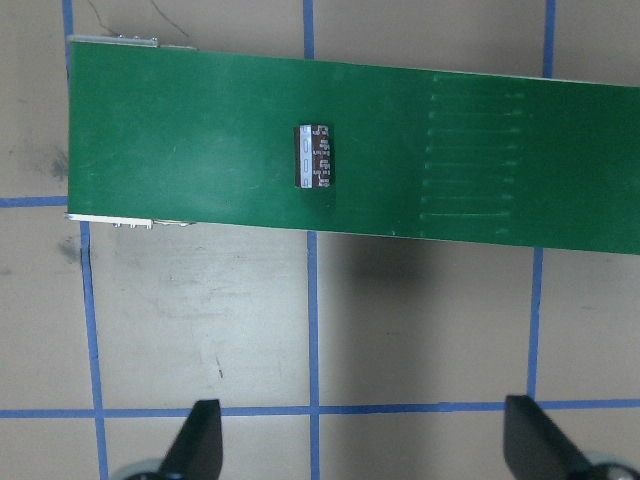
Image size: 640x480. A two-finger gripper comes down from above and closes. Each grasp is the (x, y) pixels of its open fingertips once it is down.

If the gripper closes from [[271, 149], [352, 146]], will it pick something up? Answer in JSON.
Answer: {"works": true}

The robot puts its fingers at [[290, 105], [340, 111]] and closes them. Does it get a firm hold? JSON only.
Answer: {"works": false, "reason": "misses"}

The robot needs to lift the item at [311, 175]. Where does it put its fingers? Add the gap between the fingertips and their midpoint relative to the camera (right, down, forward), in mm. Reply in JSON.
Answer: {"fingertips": [[282, 158], [341, 156]], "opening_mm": 52, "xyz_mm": [-11, -73, 413]}

